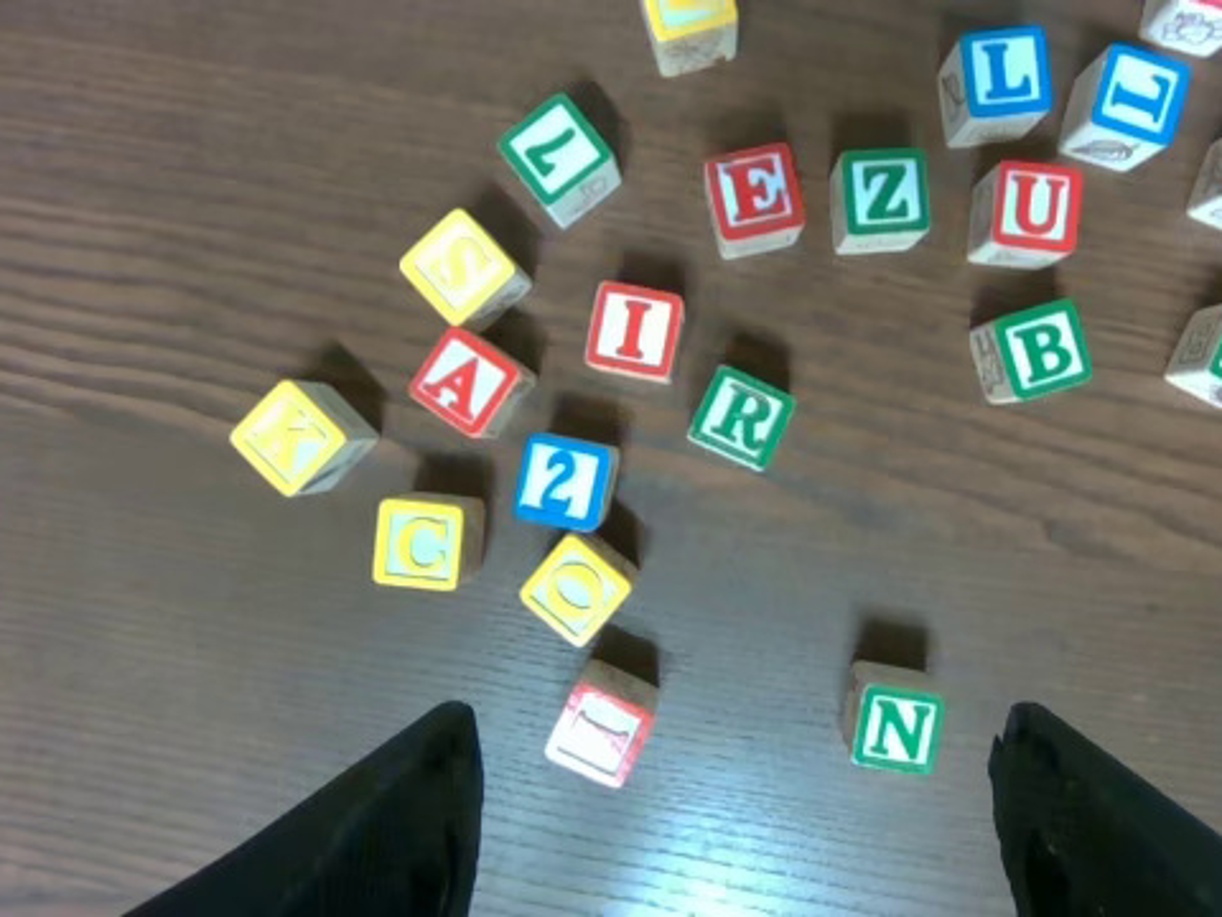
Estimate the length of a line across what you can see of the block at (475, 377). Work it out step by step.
Real span ≈ 3.1 cm
Edges: (446, 421), (496, 347)
Span in the image = √((496 − 446)² + (421 − 347)²) = 89 px
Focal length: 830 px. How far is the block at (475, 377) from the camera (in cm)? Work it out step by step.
Depth = focal length × real span / span in the image = 830 × 3.1 / 89 = 28.9 cm
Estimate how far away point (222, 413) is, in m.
0.31
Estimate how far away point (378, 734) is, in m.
0.32
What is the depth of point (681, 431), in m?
0.32
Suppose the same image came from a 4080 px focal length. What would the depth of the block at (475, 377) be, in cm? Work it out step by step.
Depth = focal length × real span / span in the image = 4080 × 3.1 / 89 = 142.1 cm
